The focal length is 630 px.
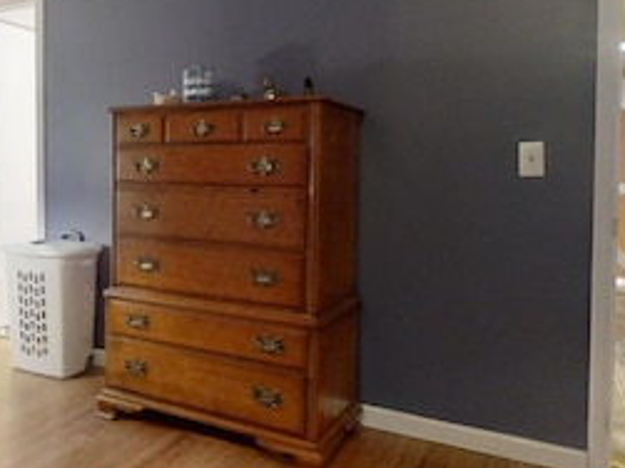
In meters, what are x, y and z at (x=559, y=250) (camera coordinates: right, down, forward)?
(0.80, 0.04, 2.30)

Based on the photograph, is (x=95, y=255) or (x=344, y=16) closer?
(x=344, y=16)

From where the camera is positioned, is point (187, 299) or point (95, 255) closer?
point (187, 299)

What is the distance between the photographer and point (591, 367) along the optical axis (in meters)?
2.30

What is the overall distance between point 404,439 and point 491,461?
1.01 feet

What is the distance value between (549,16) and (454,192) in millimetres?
668

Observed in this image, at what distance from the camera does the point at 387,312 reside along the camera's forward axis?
2542 millimetres

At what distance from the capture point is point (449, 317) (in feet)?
8.08

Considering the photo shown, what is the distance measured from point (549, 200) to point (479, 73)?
0.50 metres

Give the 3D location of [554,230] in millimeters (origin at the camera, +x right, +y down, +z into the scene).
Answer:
(786, -23, 2303)

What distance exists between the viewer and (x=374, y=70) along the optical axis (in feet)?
8.07

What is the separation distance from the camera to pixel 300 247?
218 cm

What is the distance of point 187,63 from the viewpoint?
2783 millimetres

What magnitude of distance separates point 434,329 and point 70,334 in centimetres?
169

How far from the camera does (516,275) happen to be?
2361 millimetres

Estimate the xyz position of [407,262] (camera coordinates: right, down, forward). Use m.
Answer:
(0.33, 0.10, 2.50)

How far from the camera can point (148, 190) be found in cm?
239

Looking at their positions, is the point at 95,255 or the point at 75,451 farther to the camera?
the point at 95,255

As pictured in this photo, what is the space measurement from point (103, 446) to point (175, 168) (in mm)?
1066

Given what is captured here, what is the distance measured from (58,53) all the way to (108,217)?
2.99 ft

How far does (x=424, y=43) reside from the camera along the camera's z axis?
239 centimetres
